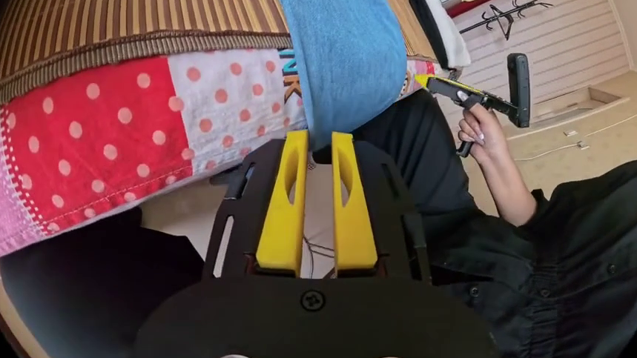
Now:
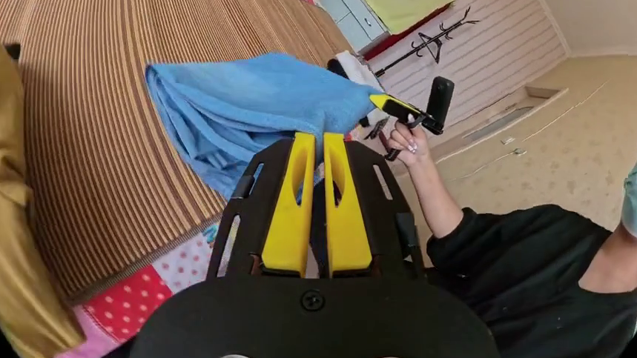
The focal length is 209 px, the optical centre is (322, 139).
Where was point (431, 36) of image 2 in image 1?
[503, 11]
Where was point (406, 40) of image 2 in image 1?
[477, 10]
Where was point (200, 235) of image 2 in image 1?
[272, 49]
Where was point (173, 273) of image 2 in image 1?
[204, 87]
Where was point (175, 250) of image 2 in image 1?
[223, 48]
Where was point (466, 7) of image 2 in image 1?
out of view
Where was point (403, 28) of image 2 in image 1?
out of view
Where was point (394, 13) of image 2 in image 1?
out of view
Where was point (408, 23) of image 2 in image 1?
out of view
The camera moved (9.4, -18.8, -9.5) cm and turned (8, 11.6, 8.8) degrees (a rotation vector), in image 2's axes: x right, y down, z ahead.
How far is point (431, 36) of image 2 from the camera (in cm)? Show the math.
Match in image 1: (503, 11)
Lens distortion: too large to triangulate
Estimated depth ≈ 222.4 cm
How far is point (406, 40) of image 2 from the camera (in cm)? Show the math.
Match in image 1: (477, 10)
Lens distortion: too large to triangulate
Estimated depth ≈ 238.2 cm
